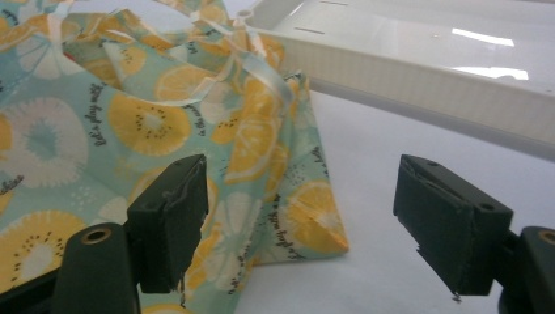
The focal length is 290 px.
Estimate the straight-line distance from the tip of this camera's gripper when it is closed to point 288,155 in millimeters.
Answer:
70

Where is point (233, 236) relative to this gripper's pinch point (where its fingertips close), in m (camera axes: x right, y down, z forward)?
(-0.028, 0.028, 0.013)

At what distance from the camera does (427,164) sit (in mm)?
89

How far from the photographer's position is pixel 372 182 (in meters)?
0.18

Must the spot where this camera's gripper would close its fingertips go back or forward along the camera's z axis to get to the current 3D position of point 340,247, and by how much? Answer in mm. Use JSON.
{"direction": "forward", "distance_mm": 41}

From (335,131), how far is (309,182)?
5.8cm

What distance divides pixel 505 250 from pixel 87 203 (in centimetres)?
17.8

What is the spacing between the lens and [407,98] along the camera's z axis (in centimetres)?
21.5

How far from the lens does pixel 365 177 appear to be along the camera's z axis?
189 millimetres

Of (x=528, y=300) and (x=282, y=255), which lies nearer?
(x=528, y=300)

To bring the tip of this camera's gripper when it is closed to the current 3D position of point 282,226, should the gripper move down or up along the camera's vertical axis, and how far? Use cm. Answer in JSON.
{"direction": "down", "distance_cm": 3.3}

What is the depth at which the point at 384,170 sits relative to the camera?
0.624 feet

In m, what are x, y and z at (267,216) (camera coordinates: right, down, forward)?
(-0.005, 0.034, 0.162)

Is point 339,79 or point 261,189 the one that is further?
point 339,79

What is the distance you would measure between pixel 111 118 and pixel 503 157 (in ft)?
0.80

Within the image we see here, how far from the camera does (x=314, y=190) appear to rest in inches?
6.74

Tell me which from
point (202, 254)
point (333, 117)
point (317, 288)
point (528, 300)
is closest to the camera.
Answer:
point (528, 300)

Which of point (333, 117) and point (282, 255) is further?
point (333, 117)

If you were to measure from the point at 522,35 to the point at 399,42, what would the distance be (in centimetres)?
10.8

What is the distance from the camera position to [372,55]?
0.20m

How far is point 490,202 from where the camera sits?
0.222ft

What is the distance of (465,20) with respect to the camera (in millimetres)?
282

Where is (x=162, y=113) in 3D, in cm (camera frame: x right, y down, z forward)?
(-7.1, -2.7, 17.7)

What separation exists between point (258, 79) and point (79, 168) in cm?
11.0

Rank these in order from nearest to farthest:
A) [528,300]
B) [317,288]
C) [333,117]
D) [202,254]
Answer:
[528,300] → [202,254] → [317,288] → [333,117]

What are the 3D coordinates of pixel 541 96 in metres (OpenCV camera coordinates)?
(0.158, -0.036, 0.169)

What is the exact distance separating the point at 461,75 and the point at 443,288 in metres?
0.13
